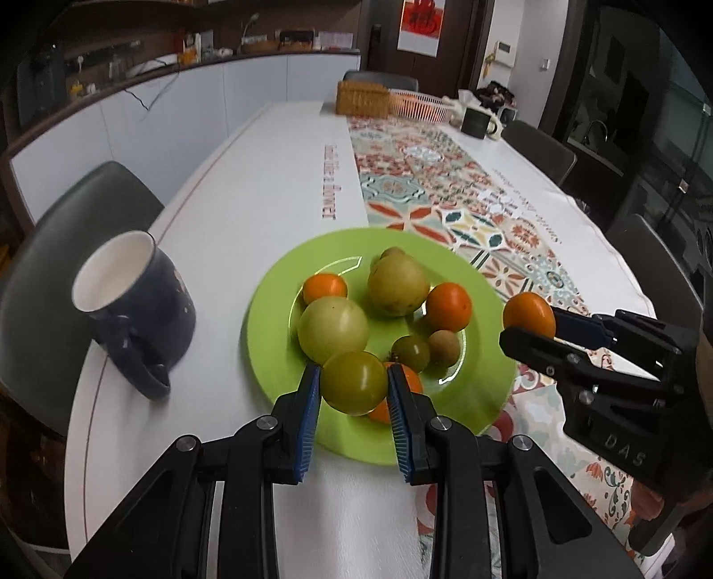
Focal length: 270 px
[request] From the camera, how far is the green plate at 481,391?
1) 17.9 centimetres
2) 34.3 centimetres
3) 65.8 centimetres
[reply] 1)
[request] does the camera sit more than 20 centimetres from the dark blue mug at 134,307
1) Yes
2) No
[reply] 2)
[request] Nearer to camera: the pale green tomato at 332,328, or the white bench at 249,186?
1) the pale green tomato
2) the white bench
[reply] 1)
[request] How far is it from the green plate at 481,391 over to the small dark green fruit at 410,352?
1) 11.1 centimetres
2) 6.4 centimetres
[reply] 2)
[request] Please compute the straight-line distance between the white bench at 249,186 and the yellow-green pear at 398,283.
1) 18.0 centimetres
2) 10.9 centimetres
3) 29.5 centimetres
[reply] 3)
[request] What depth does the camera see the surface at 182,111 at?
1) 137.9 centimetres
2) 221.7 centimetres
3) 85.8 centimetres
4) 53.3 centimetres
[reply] 3)
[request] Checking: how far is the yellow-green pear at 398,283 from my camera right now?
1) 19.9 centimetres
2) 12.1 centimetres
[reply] 1)
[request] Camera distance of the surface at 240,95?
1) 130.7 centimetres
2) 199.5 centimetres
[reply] 1)
